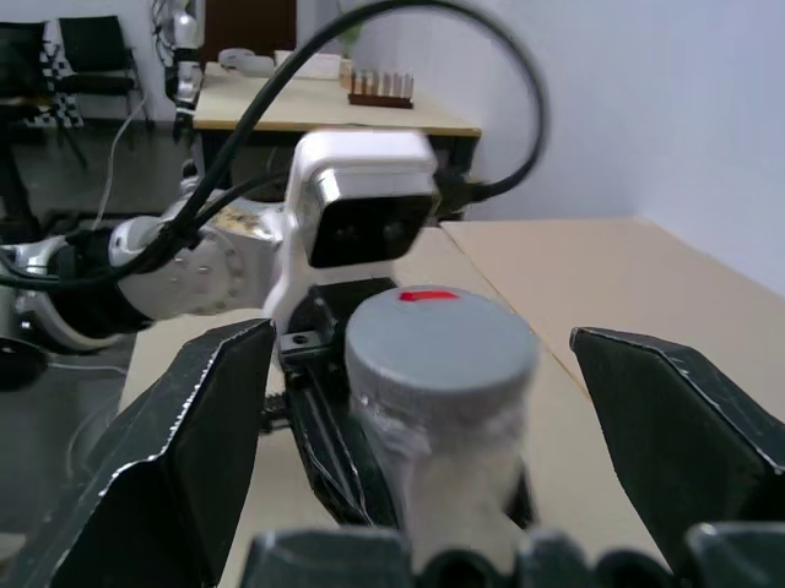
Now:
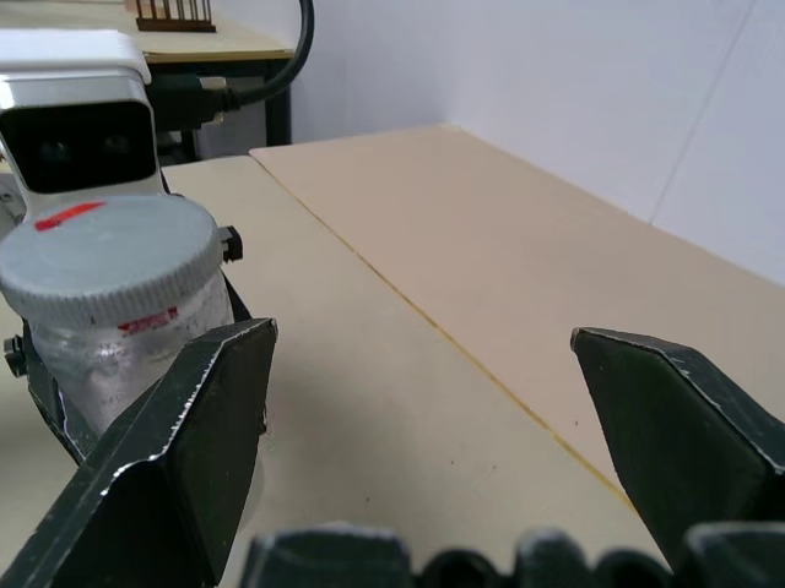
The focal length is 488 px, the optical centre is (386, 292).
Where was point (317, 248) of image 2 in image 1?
hidden
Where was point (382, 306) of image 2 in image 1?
[553, 409]
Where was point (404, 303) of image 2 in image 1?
[578, 409]
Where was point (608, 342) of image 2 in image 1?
on the gripper
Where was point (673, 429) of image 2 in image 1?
on the gripper
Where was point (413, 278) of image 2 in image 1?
hidden
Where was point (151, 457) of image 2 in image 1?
on the gripper
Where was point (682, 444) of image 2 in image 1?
on the gripper
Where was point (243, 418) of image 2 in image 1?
on the gripper
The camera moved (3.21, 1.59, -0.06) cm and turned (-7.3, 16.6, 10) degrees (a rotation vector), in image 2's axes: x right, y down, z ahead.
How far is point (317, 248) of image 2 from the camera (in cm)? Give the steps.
Same point in image 1: hidden, so can't triangulate
Depth ≈ 51.9 cm
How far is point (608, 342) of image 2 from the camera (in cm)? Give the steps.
Same point in image 1: it moves with the camera, so can't triangulate
Depth ≈ 8.8 cm
